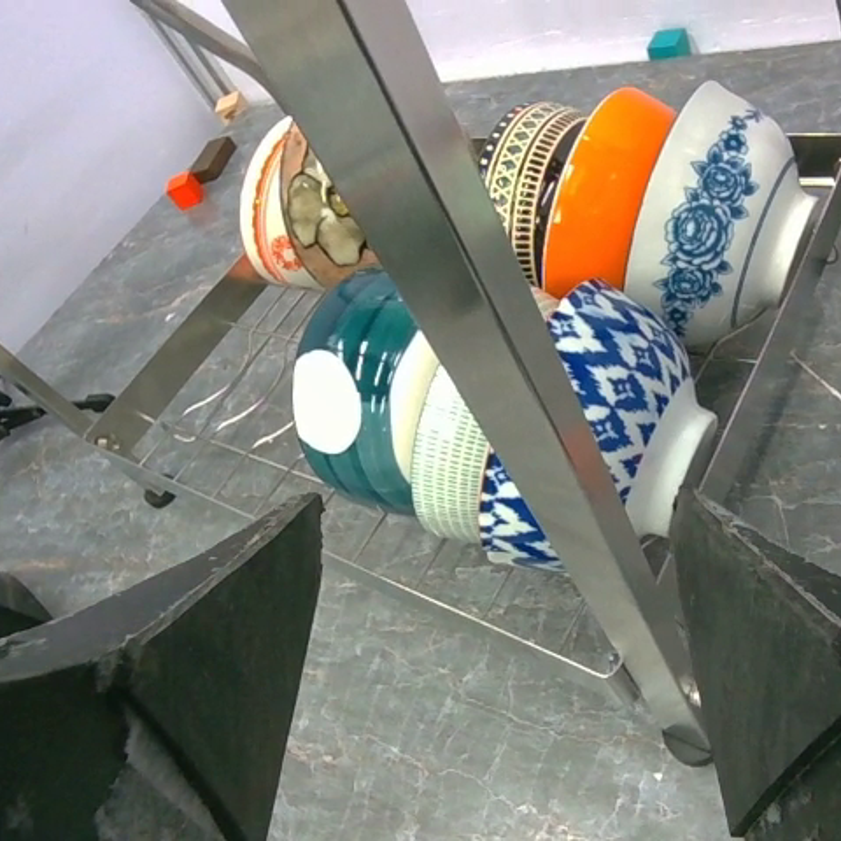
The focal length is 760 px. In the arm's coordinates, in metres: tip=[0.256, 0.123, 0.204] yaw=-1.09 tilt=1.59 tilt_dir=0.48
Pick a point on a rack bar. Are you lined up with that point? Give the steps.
Rack bar: pixel (351, 79)
Where the gripper would land if lowered vertically: (685, 774)
Offset right in the image ≈ 0.016 m (as if seen from straight overhead; perspective puts the point's pixel left of the landing spot)
Offset up in the image ≈ 0.004 m
Image right, in the arm's axes = (cos(yaw), sin(yaw)) = (cos(-1.09), sin(-1.09)) = (0.462, -0.887)
Image up, in the arm's axes = (-sin(yaw), cos(yaw)) = (0.887, 0.462)
Move = offset right * image right + offset up * image up = 0.016 * (0.462, -0.887) + 0.004 * (0.887, 0.462) = (0.011, -0.012) m
New position = tip + move = (0.256, 0.123) + (0.011, -0.012) = (0.267, 0.111) m
Length of the move = sqrt(0.011^2 + (-0.012)^2) = 0.016 m
Lined up (within 0.02 m)? 0.016 < 0.02, so yes
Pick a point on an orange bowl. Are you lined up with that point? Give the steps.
Orange bowl: pixel (614, 156)
Where the gripper would land if lowered vertically: (685, 774)
Offset right in the image ≈ 0.028 m (as if seen from straight overhead; perspective puts the point's pixel left of the landing spot)
Offset up in the image ≈ 0.196 m
Image right, in the arm's axes = (cos(yaw), sin(yaw)) = (cos(-1.09), sin(-1.09)) = (0.462, -0.887)
Image up, in the arm's axes = (-sin(yaw), cos(yaw)) = (0.887, 0.462)
Move = offset right * image right + offset up * image up = 0.028 * (0.462, -0.887) + 0.196 * (0.887, 0.462) = (0.187, 0.066) m
New position = tip + move = (0.256, 0.123) + (0.187, 0.066) = (0.443, 0.189) m
Length of the move = sqrt(0.187^2 + 0.066^2) = 0.198 m
Lined up (within 0.02 m)? 0.198 >= 0.02, so no
